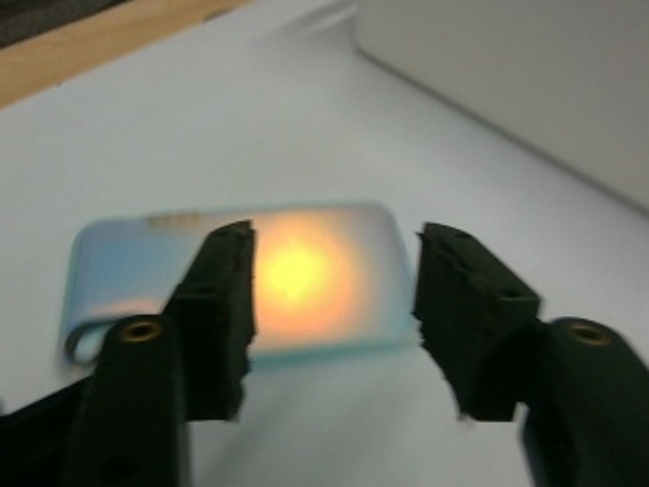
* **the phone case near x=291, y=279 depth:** 19.7 centimetres
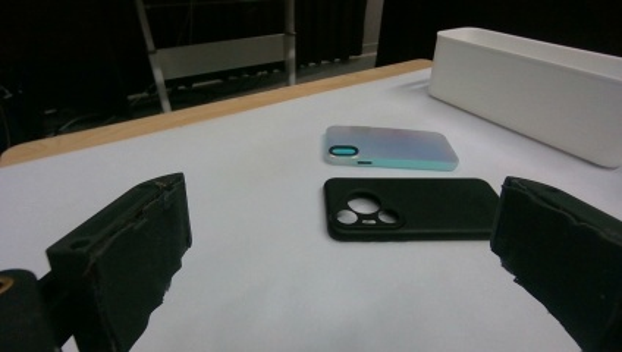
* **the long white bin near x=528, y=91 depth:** 38.7 centimetres
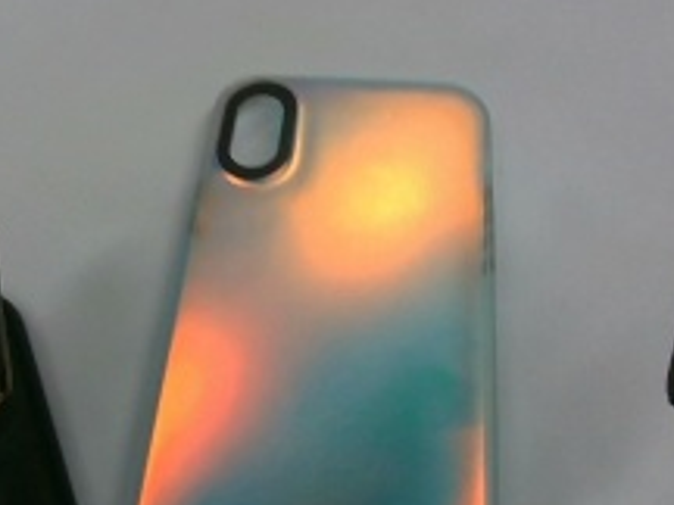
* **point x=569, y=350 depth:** 16.8 centimetres
